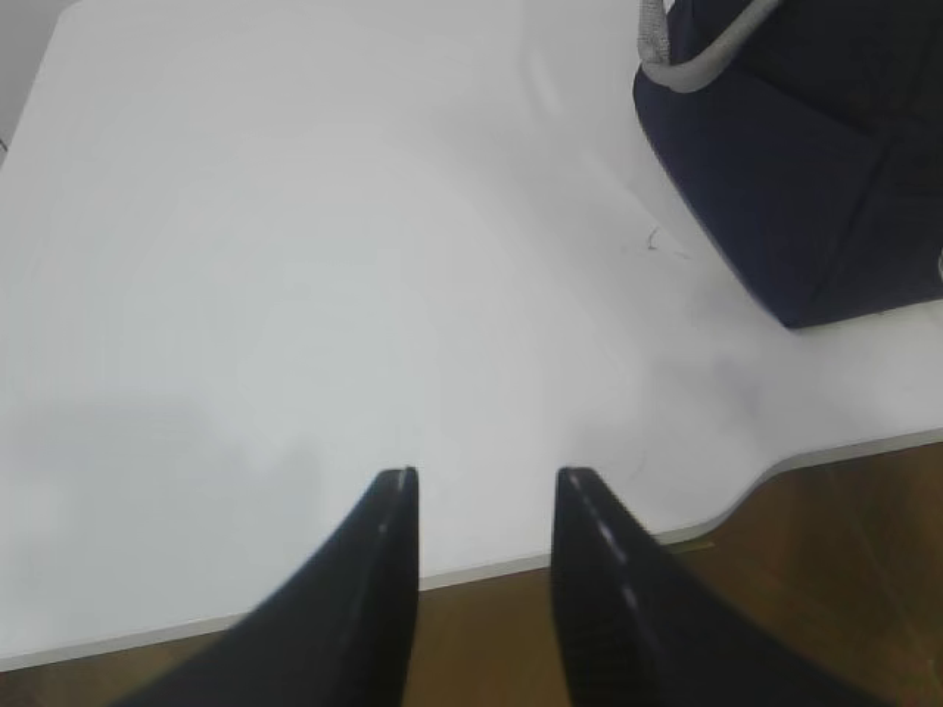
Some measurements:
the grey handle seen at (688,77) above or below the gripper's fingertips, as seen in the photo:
above
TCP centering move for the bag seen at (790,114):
right by 13.8 centimeters, then up by 4.8 centimeters
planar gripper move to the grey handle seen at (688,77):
right by 10.1 centimeters, then up by 6.3 centimeters
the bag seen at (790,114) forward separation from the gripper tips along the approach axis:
23.9 centimeters
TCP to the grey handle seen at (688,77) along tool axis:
27.5 centimeters
